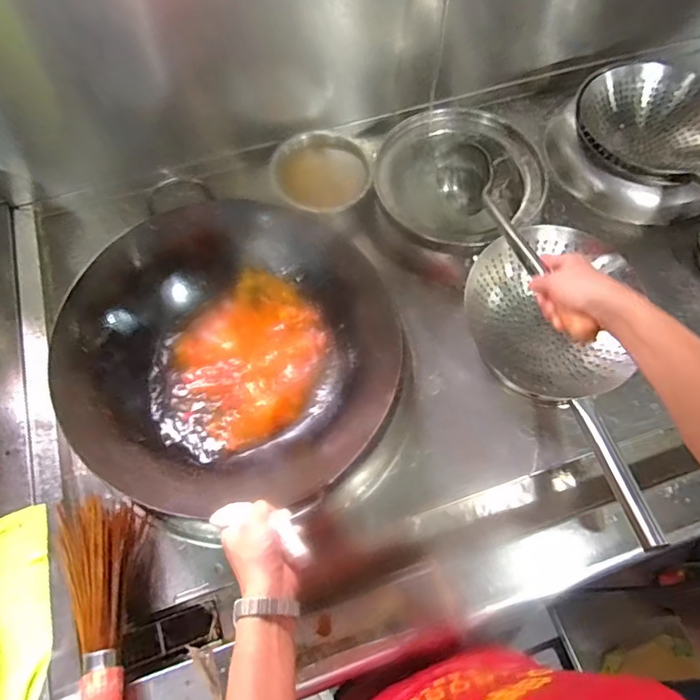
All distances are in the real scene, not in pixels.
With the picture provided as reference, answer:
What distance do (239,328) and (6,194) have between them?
542mm

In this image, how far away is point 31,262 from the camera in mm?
915

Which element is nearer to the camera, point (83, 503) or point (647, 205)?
point (83, 503)

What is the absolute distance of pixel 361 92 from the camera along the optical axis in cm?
109.5

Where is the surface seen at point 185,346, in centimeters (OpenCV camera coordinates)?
(-25.3, -0.6, 77.8)

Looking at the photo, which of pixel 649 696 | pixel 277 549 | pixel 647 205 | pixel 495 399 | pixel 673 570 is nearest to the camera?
pixel 649 696

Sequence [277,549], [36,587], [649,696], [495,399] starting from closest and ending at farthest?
1. [649,696]
2. [277,549]
3. [36,587]
4. [495,399]

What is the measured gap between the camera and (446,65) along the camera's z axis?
3.632 ft

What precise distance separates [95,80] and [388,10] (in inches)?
23.32

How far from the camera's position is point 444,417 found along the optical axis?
0.82 metres

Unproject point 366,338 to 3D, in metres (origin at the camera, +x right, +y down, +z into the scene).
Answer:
(0.024, -0.017, 0.747)

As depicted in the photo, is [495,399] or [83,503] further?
[495,399]

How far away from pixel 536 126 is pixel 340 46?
43.8 cm

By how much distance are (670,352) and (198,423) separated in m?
0.58

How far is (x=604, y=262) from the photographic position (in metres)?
0.82

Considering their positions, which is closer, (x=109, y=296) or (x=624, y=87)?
(x=109, y=296)

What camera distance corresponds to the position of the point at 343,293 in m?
0.77

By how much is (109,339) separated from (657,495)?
2.634 feet

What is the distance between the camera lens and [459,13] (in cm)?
108.0

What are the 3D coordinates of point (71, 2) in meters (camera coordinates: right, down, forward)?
(-0.514, -0.640, 0.932)

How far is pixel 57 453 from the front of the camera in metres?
0.76

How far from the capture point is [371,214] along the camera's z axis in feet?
3.06

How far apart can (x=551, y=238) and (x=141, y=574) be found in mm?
814
